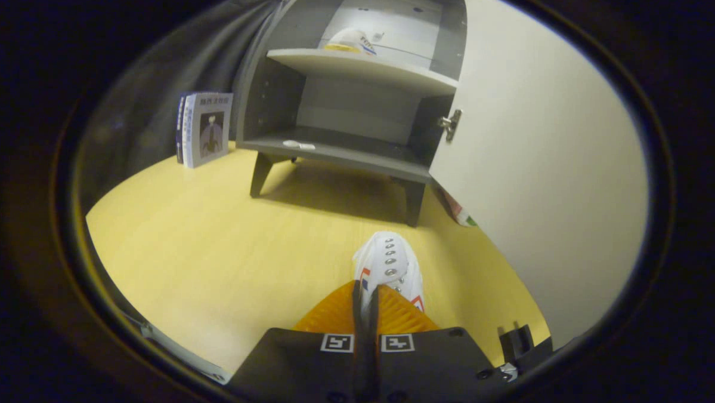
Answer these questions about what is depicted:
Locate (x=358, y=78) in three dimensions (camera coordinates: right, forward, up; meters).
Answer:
(-0.002, 0.375, 0.333)

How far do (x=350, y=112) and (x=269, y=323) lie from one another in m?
0.55

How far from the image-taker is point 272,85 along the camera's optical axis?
27.7cm

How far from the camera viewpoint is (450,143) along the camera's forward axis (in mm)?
253

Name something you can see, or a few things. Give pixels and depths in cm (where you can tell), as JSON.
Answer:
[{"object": "white shoe", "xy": [389, 264]}, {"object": "open cabinet", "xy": [363, 150]}, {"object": "shiny metal hinge", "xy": [451, 123], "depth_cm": 24.9}]

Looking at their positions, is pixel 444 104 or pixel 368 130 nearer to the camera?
pixel 444 104

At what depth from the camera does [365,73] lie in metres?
0.31

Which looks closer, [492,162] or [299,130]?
[492,162]

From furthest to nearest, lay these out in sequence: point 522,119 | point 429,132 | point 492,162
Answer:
point 429,132 → point 492,162 → point 522,119

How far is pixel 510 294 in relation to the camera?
9.44 inches

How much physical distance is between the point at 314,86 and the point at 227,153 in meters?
0.32

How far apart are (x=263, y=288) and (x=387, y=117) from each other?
527 mm

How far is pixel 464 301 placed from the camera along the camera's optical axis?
0.733 feet

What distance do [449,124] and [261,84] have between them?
0.32 metres

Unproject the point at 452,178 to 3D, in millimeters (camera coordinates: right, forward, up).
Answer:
(127, 239, 36)

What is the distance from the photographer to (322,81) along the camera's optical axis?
0.43 meters

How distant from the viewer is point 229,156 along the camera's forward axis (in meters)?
0.44

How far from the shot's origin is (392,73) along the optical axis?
27.4 centimetres
